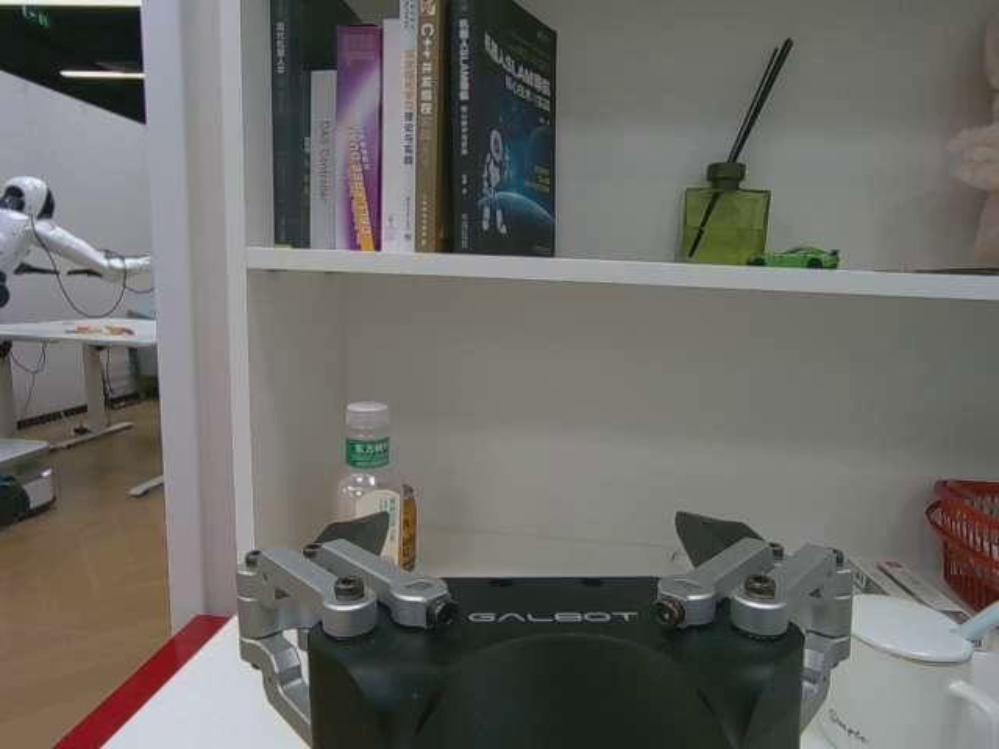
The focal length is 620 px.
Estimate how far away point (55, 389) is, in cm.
418.7
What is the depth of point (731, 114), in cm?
68.4
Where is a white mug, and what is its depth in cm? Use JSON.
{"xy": [899, 695], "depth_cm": 40.6}
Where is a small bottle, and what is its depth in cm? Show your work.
Pixel: (726, 217)
Opposite edges: (684, 211), (767, 215)
Span in the image = √((767 − 684)² + (215 − 211)²) = 83 px
Actual span ≈ 8.7 cm
Depth = focal length × actual span ÷ span in the image = 620 × 8.7 ÷ 83 = 65.0 cm
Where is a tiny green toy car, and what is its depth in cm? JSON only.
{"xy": [803, 256], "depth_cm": 55.9}
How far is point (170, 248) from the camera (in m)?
0.787
